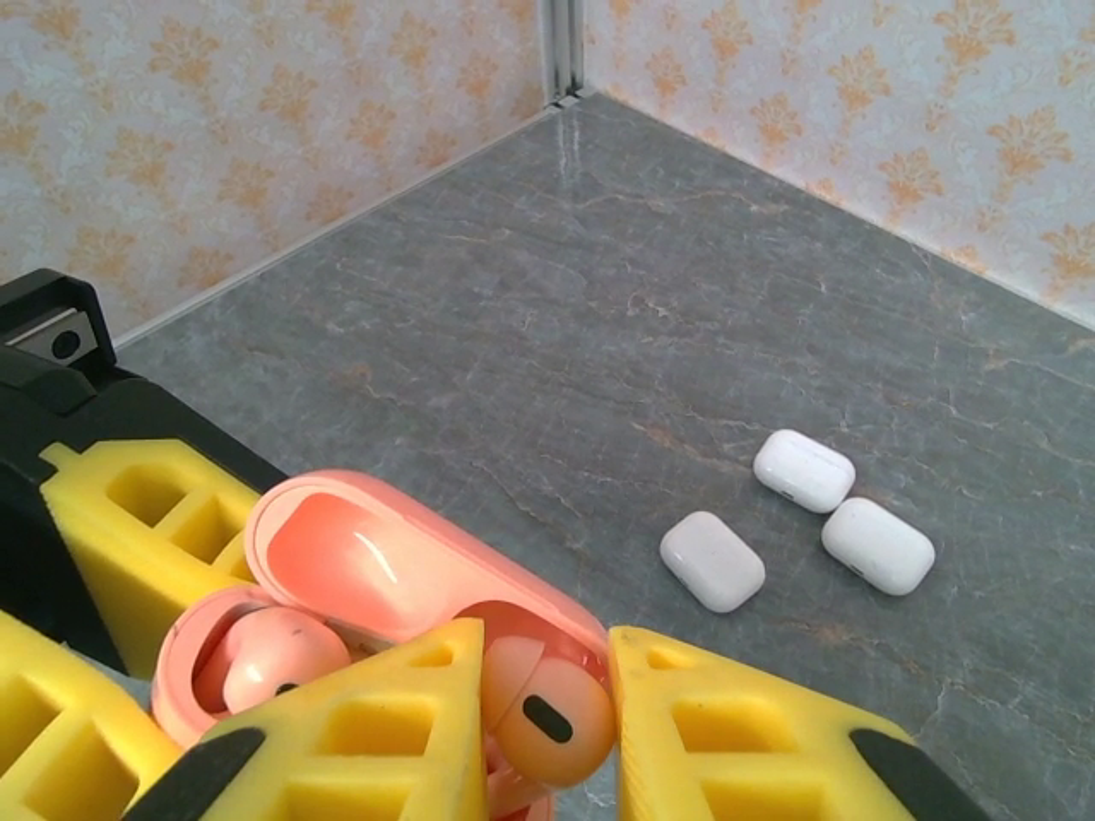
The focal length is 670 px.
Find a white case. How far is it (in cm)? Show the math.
Pixel: (864, 537)
Edges: (859, 574), (897, 517)
Apparent size = √((897 − 859)² + (574 − 517)²) = 69 px
Actual size ≈ 4.3 cm
Distance = focal length × actual size / apparent size = 670 × 4.3 / 69 = 41.8 cm
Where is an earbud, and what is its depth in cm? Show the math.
Pixel: (279, 649)
Edges: (194, 684), (327, 626)
Apparent size = √((327 − 194)² + (684 − 626)²) = 145 px
Actual size ≈ 1.9 cm
Distance = focal length × actual size / apparent size = 670 × 1.9 / 145 = 8.8 cm
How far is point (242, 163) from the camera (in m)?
0.63
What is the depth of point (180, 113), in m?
0.57
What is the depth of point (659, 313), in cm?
54.7
